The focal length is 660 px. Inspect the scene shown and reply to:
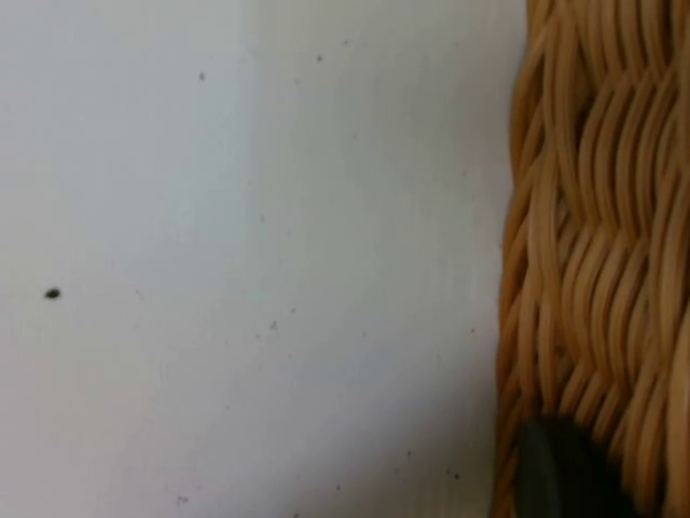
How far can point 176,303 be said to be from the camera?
12.6 centimetres

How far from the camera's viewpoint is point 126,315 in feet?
0.409

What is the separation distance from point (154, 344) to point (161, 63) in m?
0.052

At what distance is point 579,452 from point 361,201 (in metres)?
0.069

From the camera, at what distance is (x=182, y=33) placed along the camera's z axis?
0.120 metres

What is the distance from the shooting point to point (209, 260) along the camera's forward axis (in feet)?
0.418

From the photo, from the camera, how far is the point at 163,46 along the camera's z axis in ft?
0.392

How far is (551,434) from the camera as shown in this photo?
0.104 m

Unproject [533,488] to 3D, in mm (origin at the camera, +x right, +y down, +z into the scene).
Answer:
(28, 34, 103)

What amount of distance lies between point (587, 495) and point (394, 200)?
3.09 inches

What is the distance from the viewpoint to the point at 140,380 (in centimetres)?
12.6

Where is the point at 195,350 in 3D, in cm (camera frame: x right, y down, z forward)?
(-3.0, 1.5, 12.7)

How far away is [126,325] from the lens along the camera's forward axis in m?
0.125

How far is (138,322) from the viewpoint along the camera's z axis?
0.125 m

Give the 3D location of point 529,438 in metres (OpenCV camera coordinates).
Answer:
(0.030, 0.028, 0.109)

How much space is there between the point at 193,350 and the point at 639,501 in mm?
80
